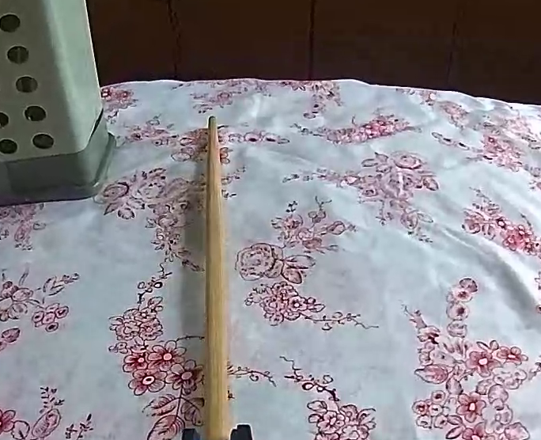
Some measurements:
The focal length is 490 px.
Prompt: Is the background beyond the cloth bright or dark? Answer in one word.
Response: Dark

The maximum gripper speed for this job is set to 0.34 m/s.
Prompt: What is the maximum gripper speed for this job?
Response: The maximum gripper speed is 0.34 m/s.

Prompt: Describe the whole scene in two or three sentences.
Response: A long, thin wooden stick lies on a white cloth printed with reddish flowers. At the upper left stands a pale container with round holes in its side and a grey-green base. The background behind the cloth is dark brown.

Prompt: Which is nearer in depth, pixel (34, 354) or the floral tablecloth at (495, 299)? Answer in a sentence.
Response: Between pixel (34, 354) and the floral tablecloth at (495, 299), the lens is nearest to pixel (34, 354).

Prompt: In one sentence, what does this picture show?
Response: It shows a wooden stick resting on a flower-patterned cloth, with a pale container with round holes standing at the upper left.

